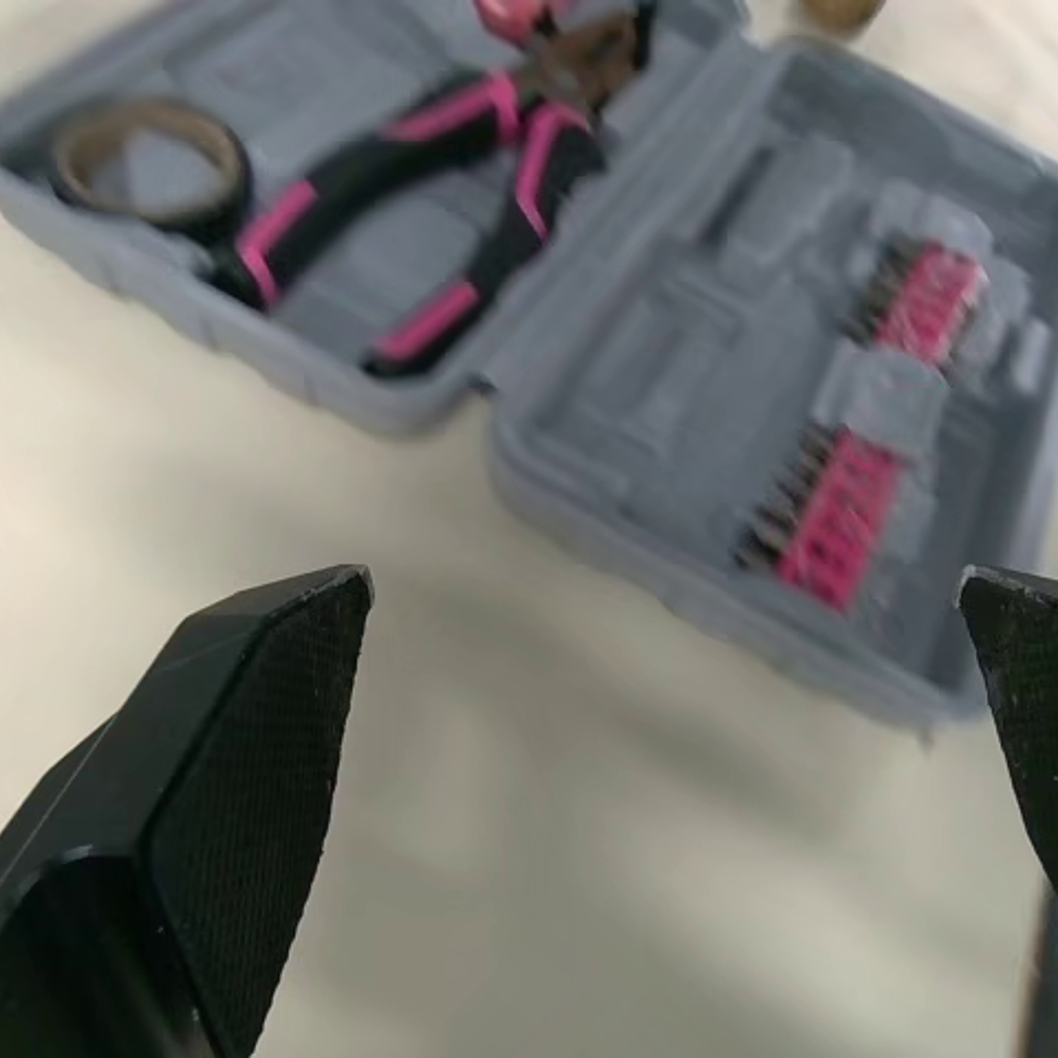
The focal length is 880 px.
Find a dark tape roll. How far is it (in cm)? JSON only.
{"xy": [93, 137], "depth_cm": 19.8}
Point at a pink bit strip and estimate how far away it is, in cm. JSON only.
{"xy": [446, 309], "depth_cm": 19.0}
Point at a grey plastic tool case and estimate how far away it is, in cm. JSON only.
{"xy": [657, 358], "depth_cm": 20.6}
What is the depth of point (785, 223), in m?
0.237
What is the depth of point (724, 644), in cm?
18.3
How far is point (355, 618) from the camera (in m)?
0.099
